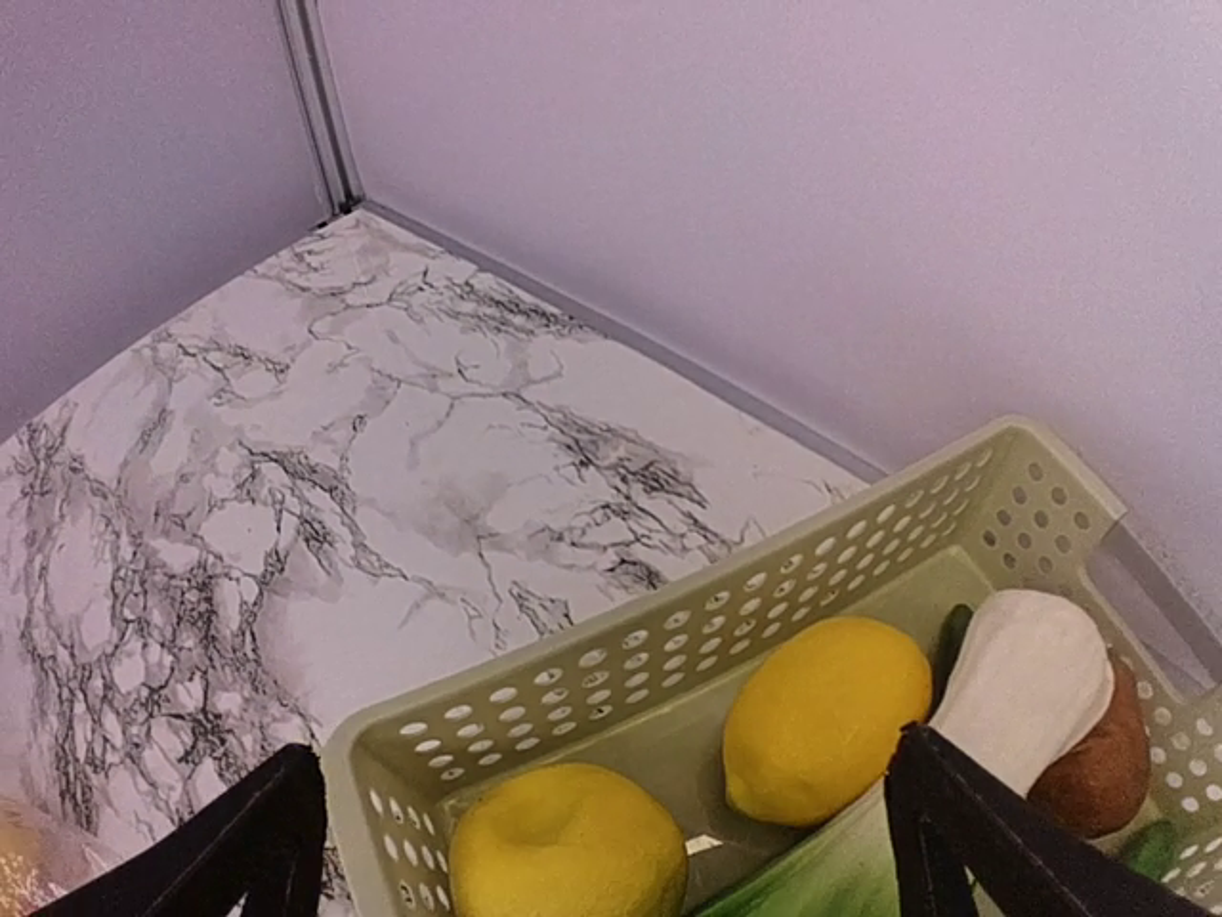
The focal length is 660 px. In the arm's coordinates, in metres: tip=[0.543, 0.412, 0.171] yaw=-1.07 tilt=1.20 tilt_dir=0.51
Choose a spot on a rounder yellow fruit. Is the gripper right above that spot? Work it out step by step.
Rounder yellow fruit: at (568, 841)
Where the gripper would land: (612, 857)
Gap right in the picture ≈ -0.012 m
Gap up in the picture ≈ 0.004 m
Picture right, in the arm's axes = (cos(yaw), sin(yaw)) = (cos(-1.07), sin(-1.07)) = (0.480, -0.877)
Picture up, in the arm's axes = (-sin(yaw), cos(yaw)) = (0.877, 0.480)
Move = gap right × picture right + gap up × picture up = -0.012 × (0.480, -0.877) + 0.004 × (0.877, 0.480) = (-0.002, 0.012) m
New position = tip + move = (0.543, 0.412) + (-0.002, 0.012) = (0.541, 0.424) m
Length of the move = √((-0.002)² + 0.012²) = 0.012 m
Lined up (within 0.02 m)? 0.012 < 0.02, so yes
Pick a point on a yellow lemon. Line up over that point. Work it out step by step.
Yellow lemon: at (825, 717)
Where the gripper would land: (612, 857)
Gap right in the picture ≈ 0.068 m
Gap up in the picture ≈ 0.040 m
Picture right, in the arm's axes = (cos(yaw), sin(yaw)) = (cos(-1.07), sin(-1.07)) = (0.480, -0.877)
Picture up, in the arm's axes = (-sin(yaw), cos(yaw)) = (0.877, 0.480)
Move = gap right × picture right + gap up × picture up = 0.068 × (0.480, -0.877) + 0.040 × (0.877, 0.480) = (0.068, -0.040) m
New position = tip + move = (0.543, 0.412) + (0.068, -0.040) = (0.611, 0.372) m
Length of the move = √(0.068² + (-0.040)²) = 0.079 m
Lined up to begin with (within 0.02 m)? 0.079 ≥ 0.02, so no
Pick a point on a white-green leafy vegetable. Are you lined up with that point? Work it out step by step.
White-green leafy vegetable: at (1022, 688)
Where the gripper would land: (612, 857)
Gap right in the picture ≈ 0.124 m
Gap up in the picture ≈ 0.030 m
Picture right, in the arm's axes = (cos(yaw), sin(yaw)) = (cos(-1.07), sin(-1.07)) = (0.480, -0.877)
Picture up, in the arm's axes = (-sin(yaw), cos(yaw)) = (0.877, 0.480)
Move = gap right × picture right + gap up × picture up = 0.124 × (0.480, -0.877) + 0.030 × (0.877, 0.480) = (0.086, -0.094) m
New position = tip + move = (0.543, 0.412) + (0.086, -0.094) = (0.629, 0.318) m
Length of the move = √(0.086² + (-0.094)²) = 0.127 m
Lined up (within 0.02 m)? 0.127 ≥ 0.02, so no
